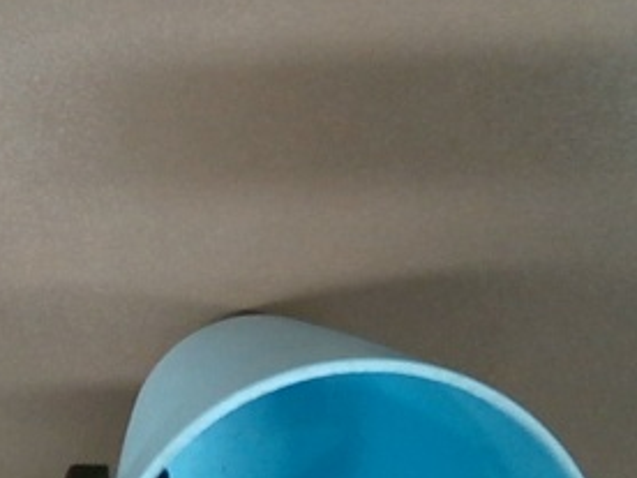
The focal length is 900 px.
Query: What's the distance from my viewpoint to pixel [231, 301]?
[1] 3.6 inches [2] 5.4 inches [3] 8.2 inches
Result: [3]
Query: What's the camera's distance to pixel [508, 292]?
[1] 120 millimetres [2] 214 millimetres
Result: [2]
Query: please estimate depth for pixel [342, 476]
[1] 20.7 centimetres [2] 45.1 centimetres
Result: [1]
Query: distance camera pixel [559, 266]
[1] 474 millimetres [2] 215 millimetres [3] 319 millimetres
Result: [2]
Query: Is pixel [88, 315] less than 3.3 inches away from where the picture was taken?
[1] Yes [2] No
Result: [2]
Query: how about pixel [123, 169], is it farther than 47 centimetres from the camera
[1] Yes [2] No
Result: [2]
